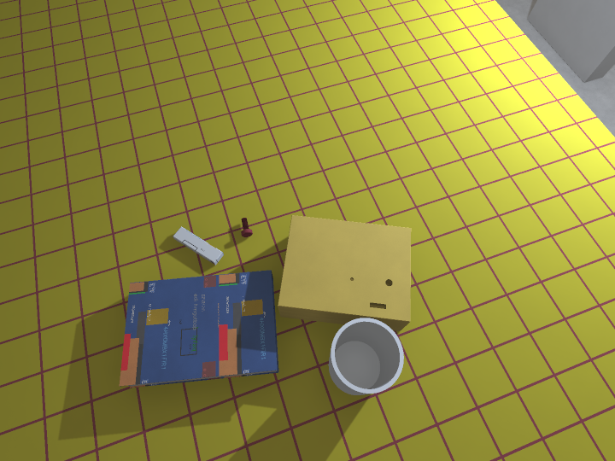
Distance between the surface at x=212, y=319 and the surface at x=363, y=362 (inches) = 7 in
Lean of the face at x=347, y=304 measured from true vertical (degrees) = 90 deg
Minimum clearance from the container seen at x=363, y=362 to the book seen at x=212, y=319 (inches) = 2 in
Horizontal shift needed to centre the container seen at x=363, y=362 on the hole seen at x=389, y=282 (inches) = 4 in
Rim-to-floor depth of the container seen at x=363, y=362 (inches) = 4 in
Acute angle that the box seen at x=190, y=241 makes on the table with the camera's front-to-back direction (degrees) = 58 deg
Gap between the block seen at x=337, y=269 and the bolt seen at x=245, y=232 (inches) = 2 in
